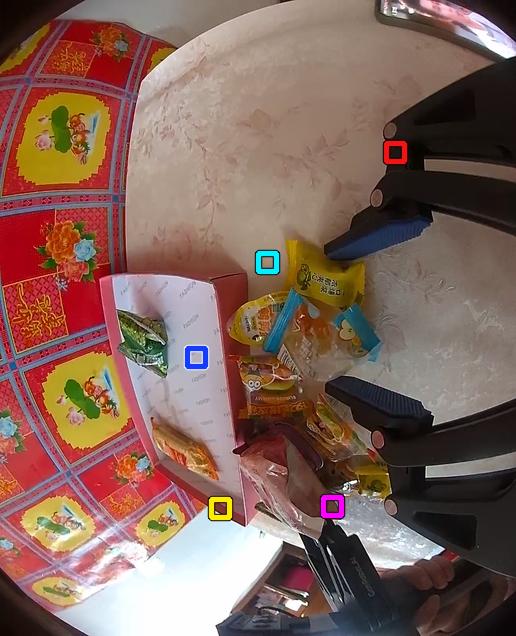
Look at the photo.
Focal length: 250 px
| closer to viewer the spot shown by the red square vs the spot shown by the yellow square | the spot shown by the red square |
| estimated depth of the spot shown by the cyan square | 14.9 centimeters |
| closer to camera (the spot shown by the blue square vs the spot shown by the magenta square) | the spot shown by the magenta square |
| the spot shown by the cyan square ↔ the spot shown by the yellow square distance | 29.5 centimeters |
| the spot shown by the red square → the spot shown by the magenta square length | 19.7 centimeters |
